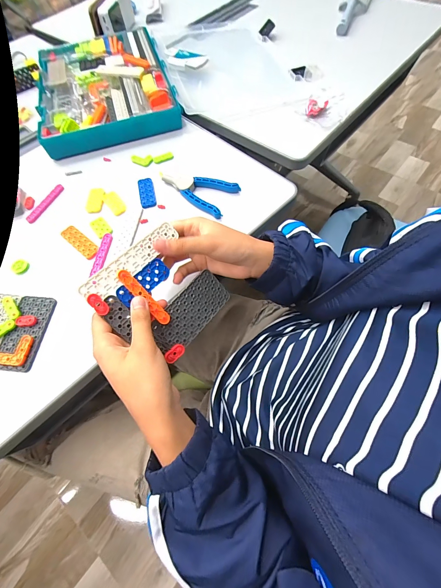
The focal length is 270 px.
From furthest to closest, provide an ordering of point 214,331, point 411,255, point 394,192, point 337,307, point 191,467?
point 394,192
point 214,331
point 337,307
point 191,467
point 411,255

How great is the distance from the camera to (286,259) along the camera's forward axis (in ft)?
1.057

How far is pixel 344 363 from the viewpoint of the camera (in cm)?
21.9

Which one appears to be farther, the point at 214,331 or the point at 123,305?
the point at 214,331

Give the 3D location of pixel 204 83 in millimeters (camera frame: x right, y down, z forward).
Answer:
(-37, -476, 610)

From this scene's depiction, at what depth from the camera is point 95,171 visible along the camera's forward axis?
0.486 metres

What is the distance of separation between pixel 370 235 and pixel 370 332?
47.2 centimetres

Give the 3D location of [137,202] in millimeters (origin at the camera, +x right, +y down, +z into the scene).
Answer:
(-136, -151, 442)

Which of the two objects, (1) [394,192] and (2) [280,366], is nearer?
(2) [280,366]

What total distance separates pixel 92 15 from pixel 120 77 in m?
0.273

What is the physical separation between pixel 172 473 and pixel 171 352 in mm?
114

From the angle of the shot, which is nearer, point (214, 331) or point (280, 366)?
point (280, 366)

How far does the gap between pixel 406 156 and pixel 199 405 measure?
1506 millimetres

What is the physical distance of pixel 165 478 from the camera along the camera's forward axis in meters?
0.229

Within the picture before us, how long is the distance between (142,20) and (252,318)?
913 millimetres

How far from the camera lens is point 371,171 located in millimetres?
1275

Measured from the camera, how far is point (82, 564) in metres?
0.725

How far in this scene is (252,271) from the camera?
33.0 centimetres

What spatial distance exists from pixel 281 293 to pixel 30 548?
3.284 feet

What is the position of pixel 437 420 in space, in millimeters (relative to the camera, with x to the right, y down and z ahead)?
(124, 72, 154)

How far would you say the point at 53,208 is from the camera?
448mm

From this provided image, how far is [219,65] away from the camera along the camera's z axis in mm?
727

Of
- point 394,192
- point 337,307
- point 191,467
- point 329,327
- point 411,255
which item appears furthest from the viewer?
point 394,192
